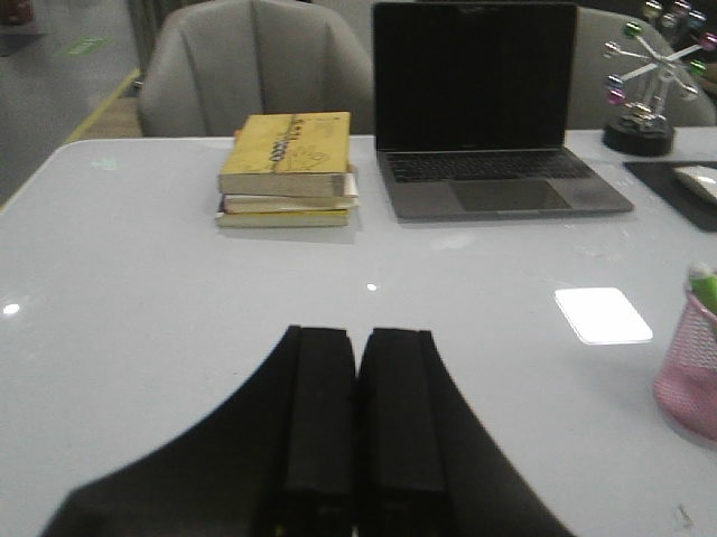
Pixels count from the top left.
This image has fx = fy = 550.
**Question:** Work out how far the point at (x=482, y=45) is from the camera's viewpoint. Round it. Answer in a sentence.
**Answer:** It's roughly 79 centimetres from the lens.

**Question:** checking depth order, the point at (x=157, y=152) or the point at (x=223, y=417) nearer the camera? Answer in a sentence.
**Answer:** The point at (x=223, y=417) is closest.

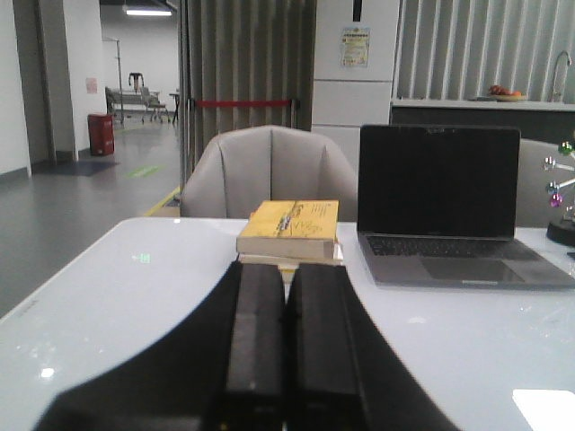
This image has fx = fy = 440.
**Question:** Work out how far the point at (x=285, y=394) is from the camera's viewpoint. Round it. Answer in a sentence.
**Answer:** It's roughly 7 centimetres from the lens.

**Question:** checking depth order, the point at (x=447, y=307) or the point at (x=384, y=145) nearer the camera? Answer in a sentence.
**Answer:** The point at (x=447, y=307) is closest.

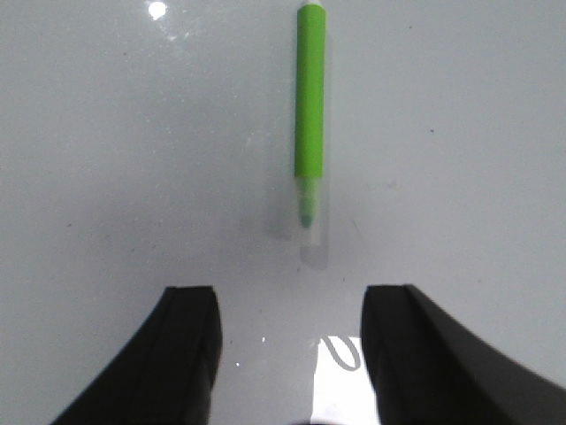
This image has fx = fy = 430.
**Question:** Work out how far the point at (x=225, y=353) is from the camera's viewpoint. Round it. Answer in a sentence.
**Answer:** It's roughly 23 centimetres from the lens.

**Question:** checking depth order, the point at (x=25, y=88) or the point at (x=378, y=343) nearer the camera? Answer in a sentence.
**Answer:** The point at (x=378, y=343) is closest.

